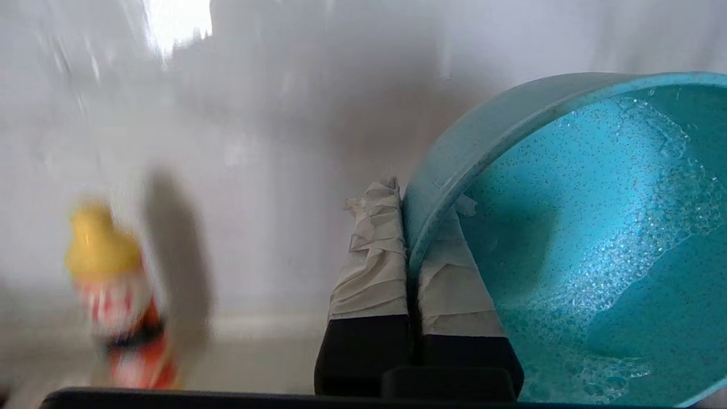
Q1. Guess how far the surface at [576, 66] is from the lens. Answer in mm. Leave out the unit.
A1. 407

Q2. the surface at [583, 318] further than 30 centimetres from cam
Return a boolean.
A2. False

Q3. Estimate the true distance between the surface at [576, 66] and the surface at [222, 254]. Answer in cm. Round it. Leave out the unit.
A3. 47

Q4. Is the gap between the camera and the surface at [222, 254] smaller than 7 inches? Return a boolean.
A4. False

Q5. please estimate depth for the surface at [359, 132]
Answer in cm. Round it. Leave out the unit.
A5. 41

